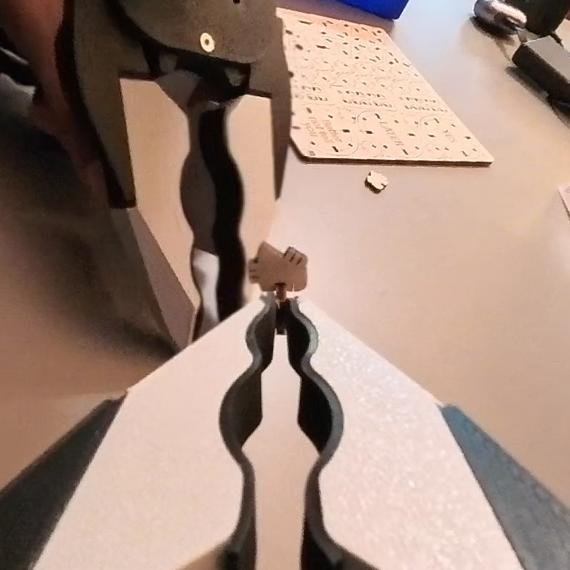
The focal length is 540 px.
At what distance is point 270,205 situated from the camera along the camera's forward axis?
0.756 ft

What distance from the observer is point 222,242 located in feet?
0.724

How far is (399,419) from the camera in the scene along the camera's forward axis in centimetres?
8.9

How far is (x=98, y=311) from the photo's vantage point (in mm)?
221

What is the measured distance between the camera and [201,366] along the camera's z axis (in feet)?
0.335

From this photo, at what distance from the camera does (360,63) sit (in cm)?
46.9

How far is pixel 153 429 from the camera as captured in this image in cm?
8.6

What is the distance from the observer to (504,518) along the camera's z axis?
0.231ft

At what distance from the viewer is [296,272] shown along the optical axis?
150mm
